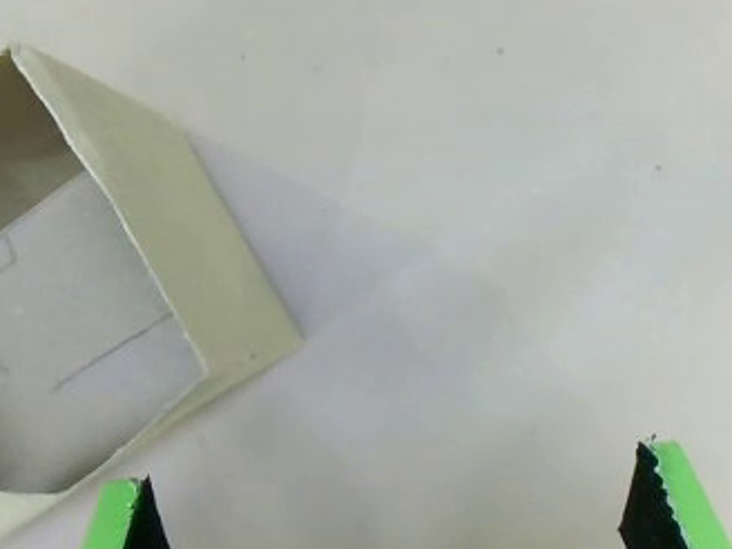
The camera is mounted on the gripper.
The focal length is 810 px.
<question>Where along the depth axis is the point at 637,137, counting from the camera in mm?</question>
<answer>About 233 mm from the camera.</answer>
<question>i need the depth for the point at 215,514
I need it in mm.</question>
<answer>243 mm from the camera.</answer>
<question>How far away does the point at 710,489 sit from the point where this was shot in mm?</question>
<answer>Approximately 221 mm.</answer>
<question>what depth is the point at 264,416 at
I need it in mm.</question>
<answer>That's 242 mm.</answer>
<question>How far away from the viewer does the point at 257,512 sit in mm?</question>
<answer>Maybe 241 mm.</answer>
<question>Tell me how far into the scene the point at 565,128 sits, measured from the camera. I need it in mm.</question>
<answer>I'd say 236 mm.</answer>
